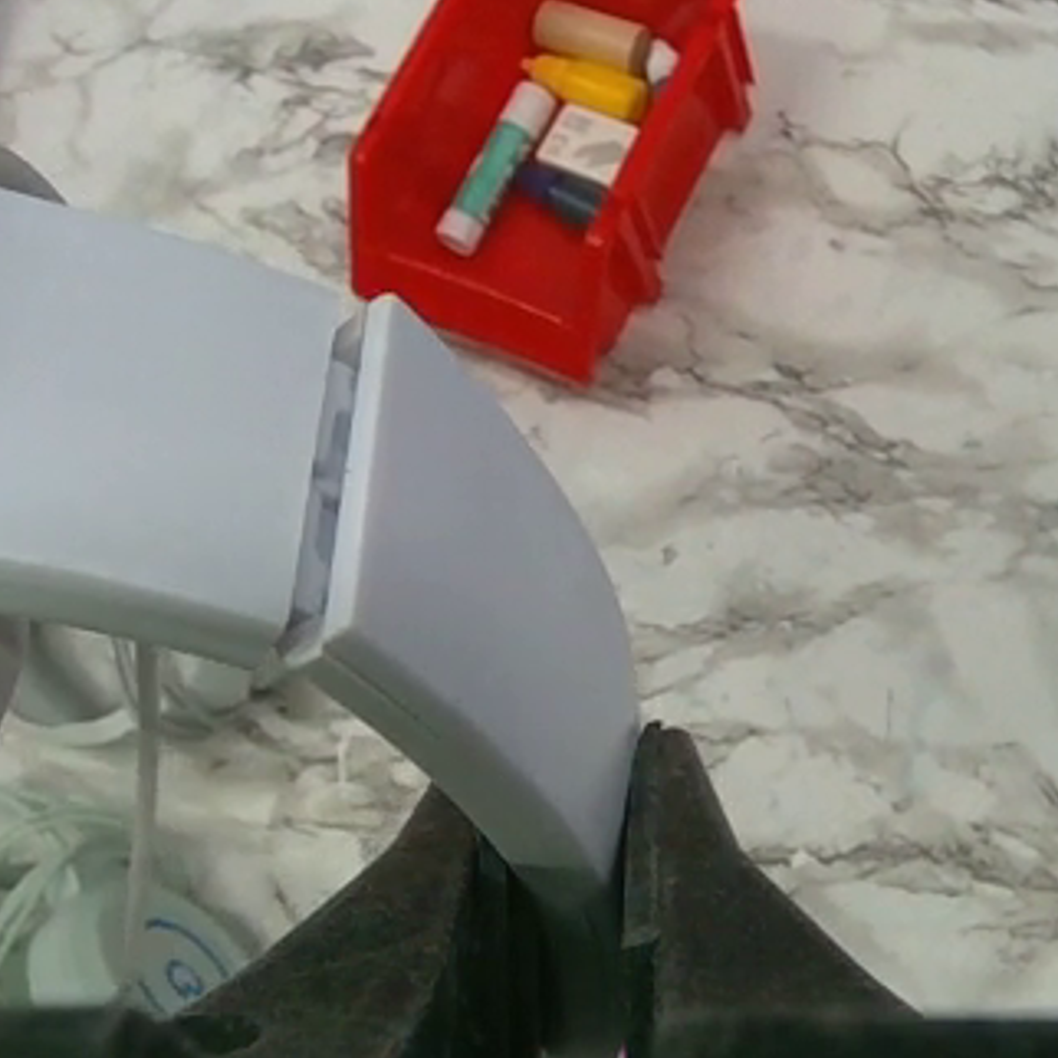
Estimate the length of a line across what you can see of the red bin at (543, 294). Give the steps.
Actual size ≈ 13.1 cm
Edges: (411, 49), (692, 193)
Size in pixels = √((692 − 411)² + (193 − 49)²) = 316 px
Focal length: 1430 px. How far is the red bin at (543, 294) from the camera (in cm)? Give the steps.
Distance from the camera = focal length × actual size ÷ size in pixels = 1430 × 13.1 ÷ 316 = 59.3 cm
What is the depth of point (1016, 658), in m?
0.550
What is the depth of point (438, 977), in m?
0.082
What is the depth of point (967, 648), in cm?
55.5
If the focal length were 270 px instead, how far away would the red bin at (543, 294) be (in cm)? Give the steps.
Distance from the camera = focal length × actual size ÷ size in pixels = 270 × 13.1 ÷ 316 = 11.2 cm
